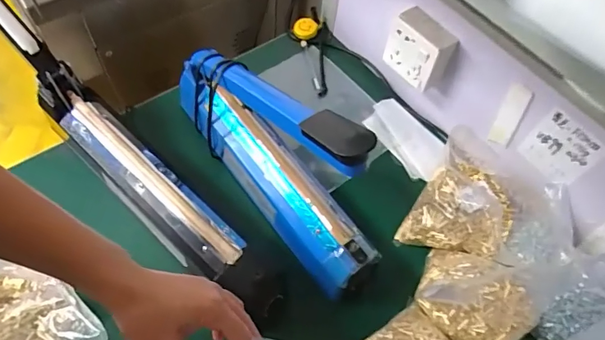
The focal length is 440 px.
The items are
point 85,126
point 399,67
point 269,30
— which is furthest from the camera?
point 269,30

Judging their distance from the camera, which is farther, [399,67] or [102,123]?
[399,67]

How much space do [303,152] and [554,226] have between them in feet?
1.18

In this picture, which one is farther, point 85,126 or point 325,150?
point 85,126

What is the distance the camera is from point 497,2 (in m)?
0.28

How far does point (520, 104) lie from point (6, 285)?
682 mm

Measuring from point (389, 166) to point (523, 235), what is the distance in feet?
0.69

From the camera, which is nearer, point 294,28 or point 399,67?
point 399,67

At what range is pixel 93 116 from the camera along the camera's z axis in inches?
23.08

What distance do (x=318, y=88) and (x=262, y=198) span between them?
0.24 meters

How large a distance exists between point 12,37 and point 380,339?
0.58 meters

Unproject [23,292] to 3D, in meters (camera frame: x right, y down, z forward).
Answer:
(-0.338, 0.149, 0.535)

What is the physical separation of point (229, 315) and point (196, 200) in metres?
0.21

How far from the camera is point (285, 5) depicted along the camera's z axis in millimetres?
929

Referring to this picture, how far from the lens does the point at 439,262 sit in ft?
1.85

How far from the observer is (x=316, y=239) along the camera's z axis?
1.810 feet

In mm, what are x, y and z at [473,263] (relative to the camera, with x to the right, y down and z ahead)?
(216, 118, 558)

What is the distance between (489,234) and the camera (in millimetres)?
583

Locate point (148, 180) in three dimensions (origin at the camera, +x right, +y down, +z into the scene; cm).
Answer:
(-19.2, 1.4, 55.0)

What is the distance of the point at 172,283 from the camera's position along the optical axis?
0.38 metres

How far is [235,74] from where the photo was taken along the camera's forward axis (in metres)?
0.55

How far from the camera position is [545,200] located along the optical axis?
23.32 inches

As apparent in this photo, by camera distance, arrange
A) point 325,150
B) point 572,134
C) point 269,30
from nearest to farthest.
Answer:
point 325,150
point 572,134
point 269,30
